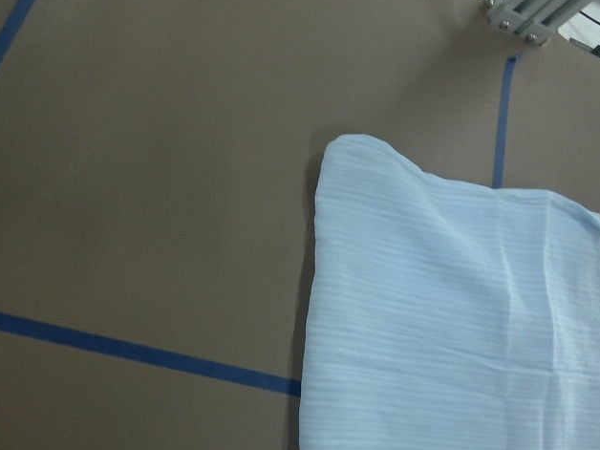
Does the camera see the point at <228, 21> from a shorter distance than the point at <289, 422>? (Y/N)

N.

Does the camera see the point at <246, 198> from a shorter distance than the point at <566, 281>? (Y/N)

Y.

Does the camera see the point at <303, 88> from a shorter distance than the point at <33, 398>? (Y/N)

N.

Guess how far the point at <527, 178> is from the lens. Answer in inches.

15.7 in, roughly.

